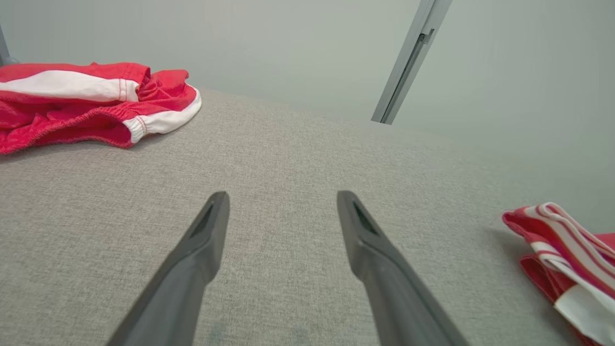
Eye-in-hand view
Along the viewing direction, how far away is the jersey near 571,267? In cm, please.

The camera is 20.4 centimeters from the jersey near 571,267.

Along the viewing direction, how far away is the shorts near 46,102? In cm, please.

The camera is 21.4 centimeters from the shorts near 46,102.

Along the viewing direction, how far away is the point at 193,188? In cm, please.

The camera is 22.1 centimeters from the point at 193,188.

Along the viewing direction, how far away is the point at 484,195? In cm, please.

The camera is 32.7 centimeters from the point at 484,195.

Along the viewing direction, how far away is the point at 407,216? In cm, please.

The camera is 25.7 centimeters from the point at 407,216.

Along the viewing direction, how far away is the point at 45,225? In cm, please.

The camera is 16.3 centimeters from the point at 45,225.

